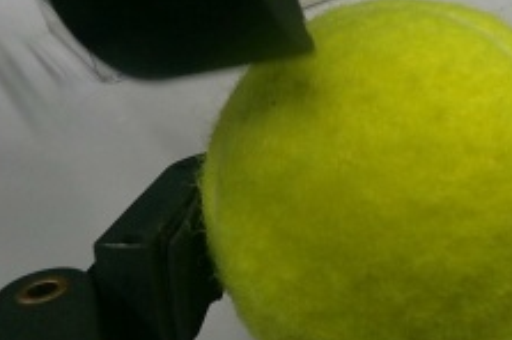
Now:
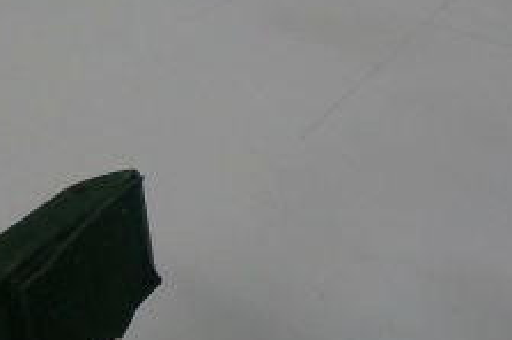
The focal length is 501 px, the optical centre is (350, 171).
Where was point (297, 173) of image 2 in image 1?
out of view
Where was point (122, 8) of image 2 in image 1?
out of view
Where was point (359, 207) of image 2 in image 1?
out of view
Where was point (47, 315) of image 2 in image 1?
on the gripper
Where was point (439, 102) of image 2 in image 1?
out of view
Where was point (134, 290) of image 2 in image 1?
on the gripper
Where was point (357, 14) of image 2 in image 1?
out of view
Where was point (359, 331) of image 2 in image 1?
out of view
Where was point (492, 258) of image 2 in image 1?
out of view
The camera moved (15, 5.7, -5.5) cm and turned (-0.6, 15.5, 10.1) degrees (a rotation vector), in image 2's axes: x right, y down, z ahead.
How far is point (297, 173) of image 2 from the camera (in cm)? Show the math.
In image 1: out of view, so can't triangulate
Estimated depth ≈ 19.9 cm
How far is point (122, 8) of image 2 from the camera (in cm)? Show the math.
In image 1: out of view, so can't triangulate
Estimated depth ≈ 30.3 cm
